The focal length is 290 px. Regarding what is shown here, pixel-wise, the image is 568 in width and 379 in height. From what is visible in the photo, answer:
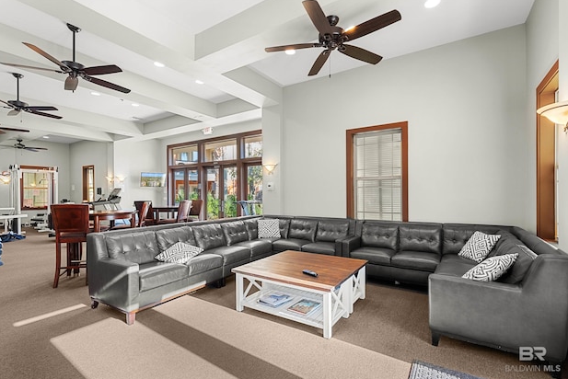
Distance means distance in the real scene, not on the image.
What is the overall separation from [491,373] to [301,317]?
1531 mm

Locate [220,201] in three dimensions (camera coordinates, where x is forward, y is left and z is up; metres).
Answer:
(9.15, 2.03, -0.40)

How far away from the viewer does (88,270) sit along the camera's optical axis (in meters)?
3.35

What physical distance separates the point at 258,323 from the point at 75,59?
4978mm

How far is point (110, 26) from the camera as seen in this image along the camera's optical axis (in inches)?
131

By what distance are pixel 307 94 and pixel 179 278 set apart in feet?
14.0

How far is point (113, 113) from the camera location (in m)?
8.19

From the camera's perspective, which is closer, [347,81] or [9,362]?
[9,362]

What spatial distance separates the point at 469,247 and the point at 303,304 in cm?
232

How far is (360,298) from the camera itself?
11.6 feet

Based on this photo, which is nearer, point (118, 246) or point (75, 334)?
point (75, 334)

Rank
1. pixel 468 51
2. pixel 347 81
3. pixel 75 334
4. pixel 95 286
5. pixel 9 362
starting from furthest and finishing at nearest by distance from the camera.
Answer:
pixel 347 81
pixel 468 51
pixel 95 286
pixel 75 334
pixel 9 362

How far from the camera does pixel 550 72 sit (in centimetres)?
288

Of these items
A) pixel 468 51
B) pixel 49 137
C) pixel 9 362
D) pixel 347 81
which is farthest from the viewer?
pixel 49 137

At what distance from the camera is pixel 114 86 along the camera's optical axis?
4511mm

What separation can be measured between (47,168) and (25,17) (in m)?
10.5

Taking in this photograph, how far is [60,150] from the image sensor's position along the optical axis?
12.3 m

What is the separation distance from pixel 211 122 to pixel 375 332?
6694 mm

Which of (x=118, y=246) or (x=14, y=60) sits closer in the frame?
(x=118, y=246)

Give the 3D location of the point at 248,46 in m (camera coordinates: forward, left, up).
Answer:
(3.82, 0.48, 1.90)

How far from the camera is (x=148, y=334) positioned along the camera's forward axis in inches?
106

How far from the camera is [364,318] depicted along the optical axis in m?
3.00

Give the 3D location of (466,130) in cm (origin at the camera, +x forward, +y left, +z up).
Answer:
(427, -273, 89)
